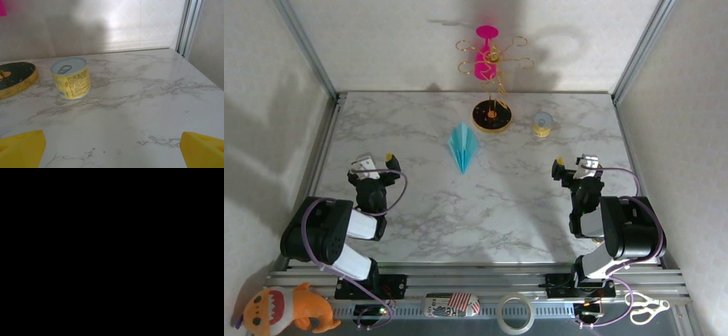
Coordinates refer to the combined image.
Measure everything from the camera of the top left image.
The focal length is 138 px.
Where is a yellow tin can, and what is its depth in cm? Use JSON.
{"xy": [70, 78], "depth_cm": 25.7}
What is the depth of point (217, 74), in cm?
36.2
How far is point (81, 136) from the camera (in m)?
0.214
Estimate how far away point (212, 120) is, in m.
0.227
